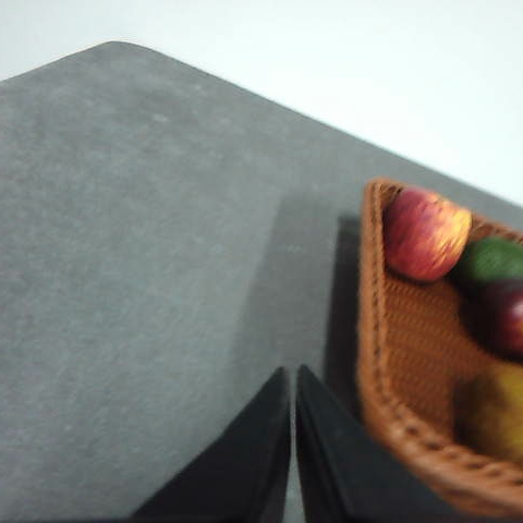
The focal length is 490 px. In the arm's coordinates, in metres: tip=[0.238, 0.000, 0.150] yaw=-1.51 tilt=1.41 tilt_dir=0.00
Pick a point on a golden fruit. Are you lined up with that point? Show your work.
Golden fruit: at (517, 418)
Going straight down, the gripper lands: below the picture
Gap right in the picture ≈ 0.151 m
Gap up in the picture ≈ 0.095 m
Picture right, in the arm's axes = (cos(yaw), sin(yaw)) = (cos(-1.51), sin(-1.51)) = (0.061, -0.998)
Picture up, in the arm's axes = (-sin(yaw), cos(yaw)) = (0.998, 0.061)
Move = gap right * picture right + gap up * picture up = 0.151 * (0.061, -0.998) + 0.095 * (0.998, 0.061) = (0.104, -0.145) m
New position = tip + move = (0.238, 0.000) + (0.104, -0.145) = (0.342, -0.145) m
Length of the move = sqrt(0.104^2 + (-0.145)^2) = 0.178 m
Lined up (within 0.02 m)? 0.178 >= 0.02, so no
